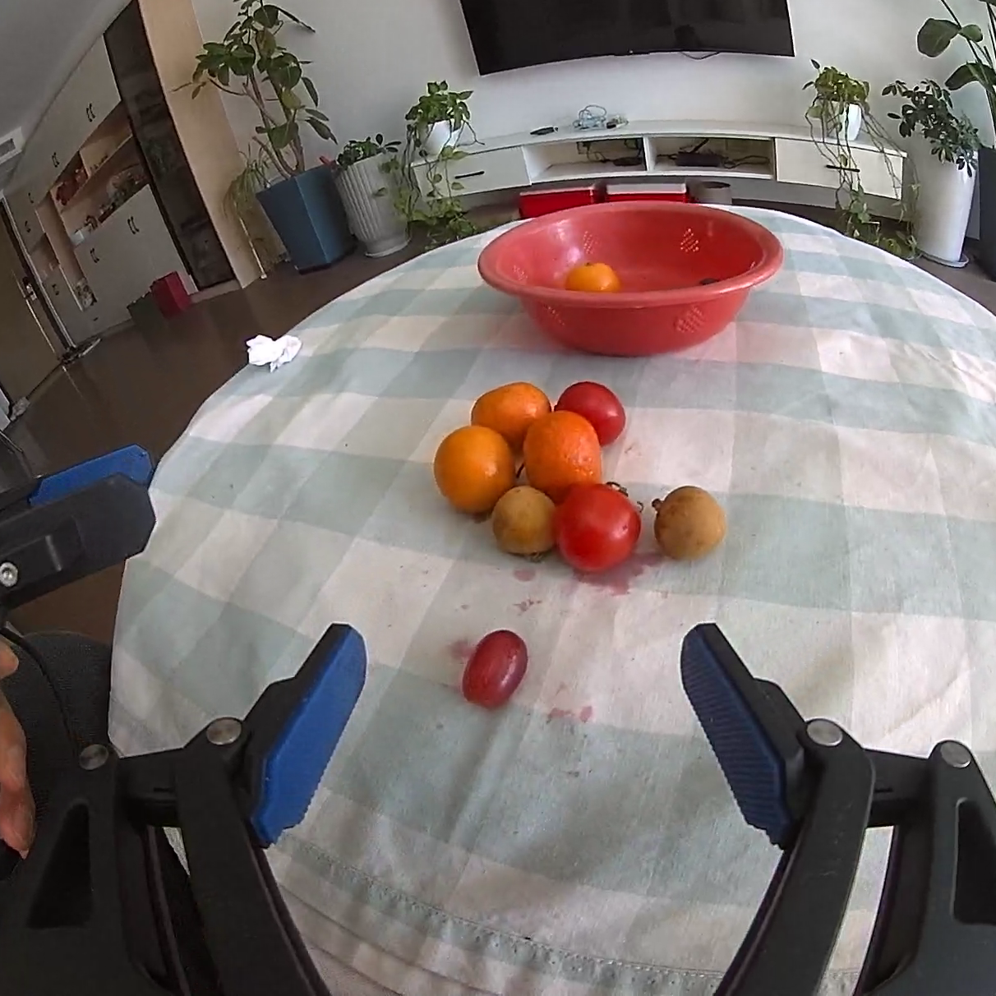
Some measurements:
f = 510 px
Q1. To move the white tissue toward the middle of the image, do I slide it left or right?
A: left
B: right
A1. B

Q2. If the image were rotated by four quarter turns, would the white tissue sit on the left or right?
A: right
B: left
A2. B

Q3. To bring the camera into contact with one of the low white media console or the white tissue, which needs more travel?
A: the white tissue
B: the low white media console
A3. B

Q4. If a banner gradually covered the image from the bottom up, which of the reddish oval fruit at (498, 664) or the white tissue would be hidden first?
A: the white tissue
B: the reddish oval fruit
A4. B

